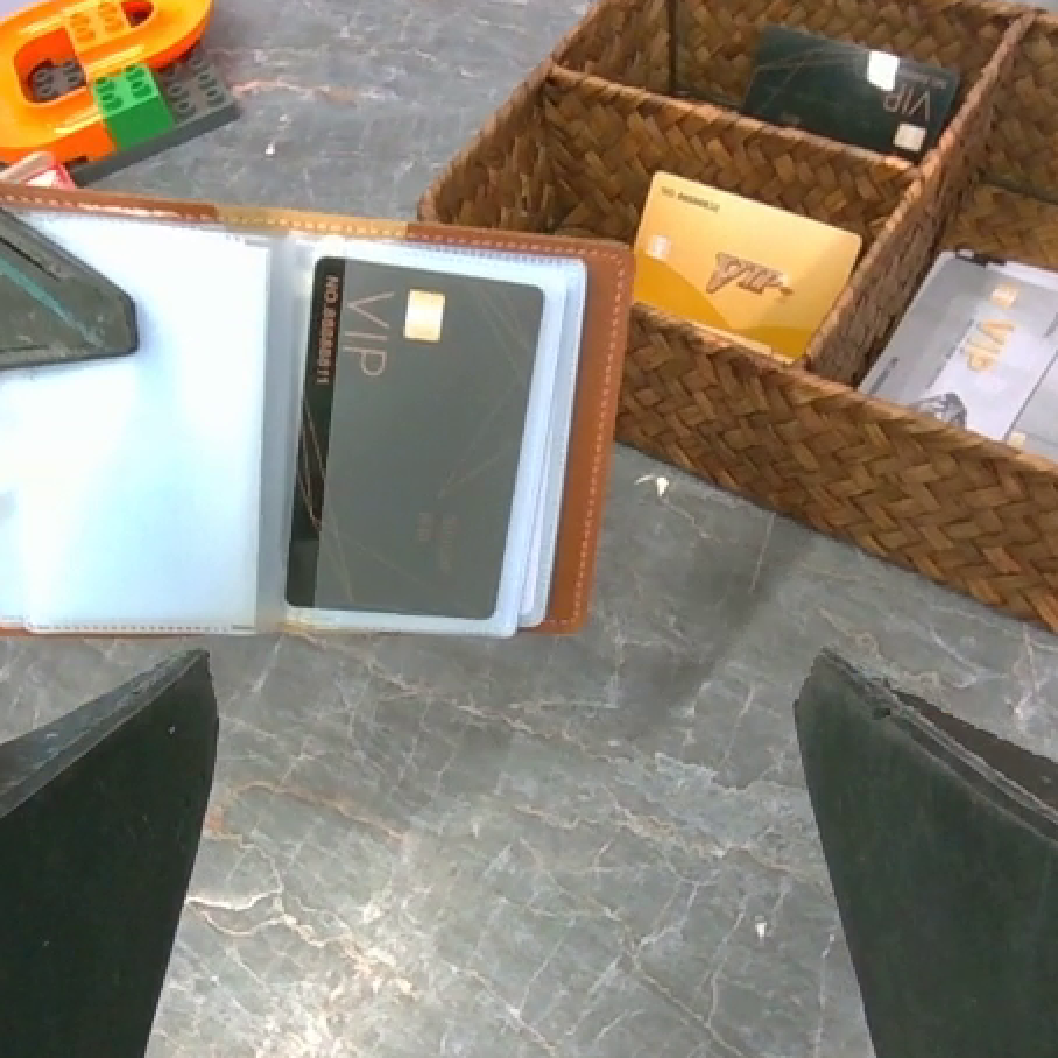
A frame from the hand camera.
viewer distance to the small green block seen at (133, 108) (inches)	19.6
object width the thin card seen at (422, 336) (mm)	53
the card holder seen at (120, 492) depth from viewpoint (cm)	22.7
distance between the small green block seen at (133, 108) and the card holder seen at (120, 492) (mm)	357
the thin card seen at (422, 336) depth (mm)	236
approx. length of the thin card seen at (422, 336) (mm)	84
